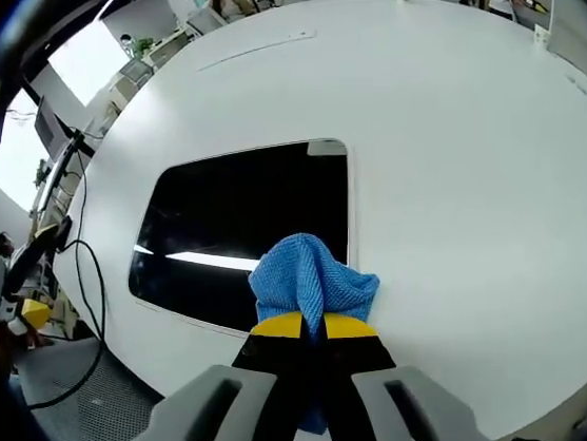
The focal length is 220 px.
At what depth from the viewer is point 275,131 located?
8.63 inches

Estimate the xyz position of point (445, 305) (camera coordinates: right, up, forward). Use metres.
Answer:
(0.097, -0.056, 0.111)

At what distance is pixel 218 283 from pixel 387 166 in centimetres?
16.2

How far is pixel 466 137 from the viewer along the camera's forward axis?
152 mm

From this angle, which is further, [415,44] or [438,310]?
[415,44]

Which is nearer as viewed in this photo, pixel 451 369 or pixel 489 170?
pixel 451 369

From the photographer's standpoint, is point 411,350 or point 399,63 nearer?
point 411,350

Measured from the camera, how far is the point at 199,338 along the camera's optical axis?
14.9 centimetres

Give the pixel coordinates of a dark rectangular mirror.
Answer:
(236,222)

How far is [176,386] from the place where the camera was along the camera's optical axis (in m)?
0.133

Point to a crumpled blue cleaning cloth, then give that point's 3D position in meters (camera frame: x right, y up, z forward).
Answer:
[312, 282], at (0.009, -0.031, 0.108)

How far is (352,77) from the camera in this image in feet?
0.758

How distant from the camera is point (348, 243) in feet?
0.468

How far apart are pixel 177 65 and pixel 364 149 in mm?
790

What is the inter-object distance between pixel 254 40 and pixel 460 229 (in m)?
0.592

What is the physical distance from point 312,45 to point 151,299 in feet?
1.476

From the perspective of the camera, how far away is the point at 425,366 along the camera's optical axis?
0.325 ft

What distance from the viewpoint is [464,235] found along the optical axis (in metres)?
0.124

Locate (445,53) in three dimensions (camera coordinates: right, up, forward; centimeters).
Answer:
(24.7, 27.4, 22.0)
